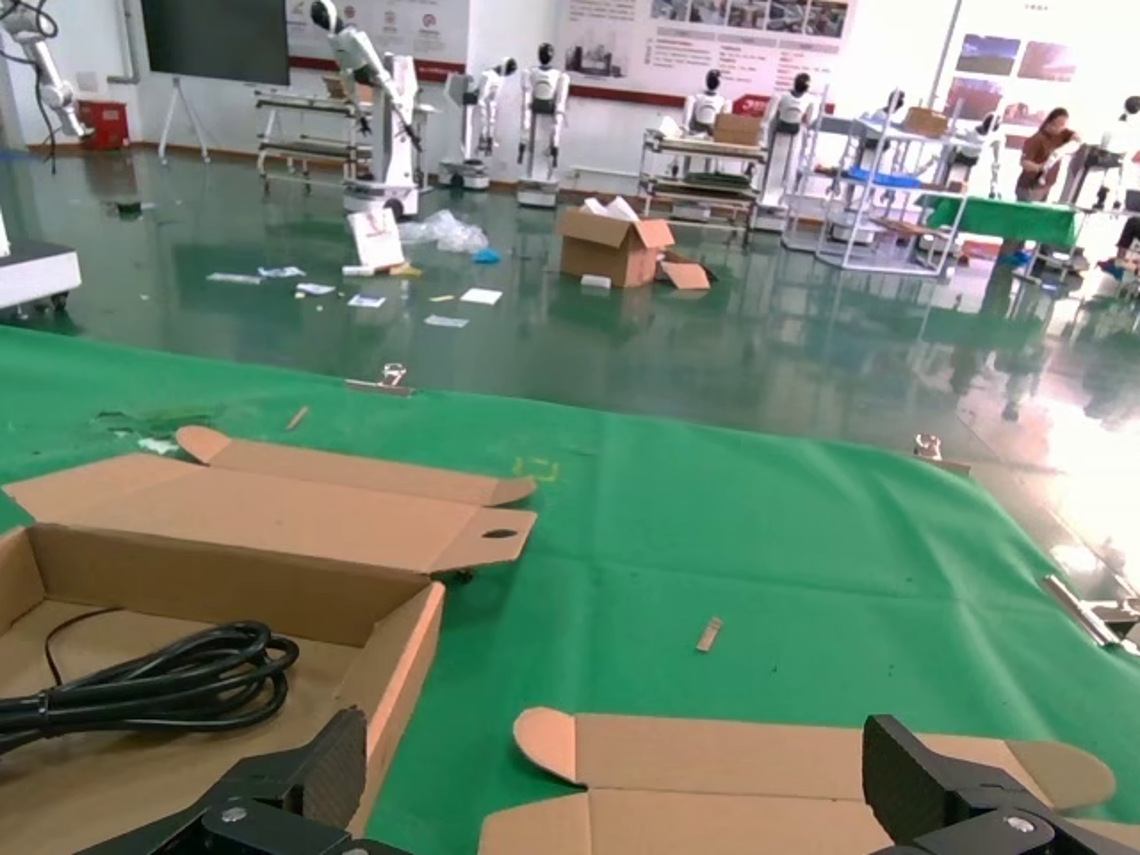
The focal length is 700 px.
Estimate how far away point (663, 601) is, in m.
0.476
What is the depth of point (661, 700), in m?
0.392
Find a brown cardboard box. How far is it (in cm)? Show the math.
Position in the image: (608, 248)
Endpoints: (564, 243), (656, 256)
Size in the image = sqrt((656 - 564)^2 + (256 - 243)^2) = 93 px
True size ≈ 55.8 cm
Depth = focal length * true size / size in the image = 700 * 55.8 / 93 = 420.0 cm
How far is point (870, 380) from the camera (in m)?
3.250
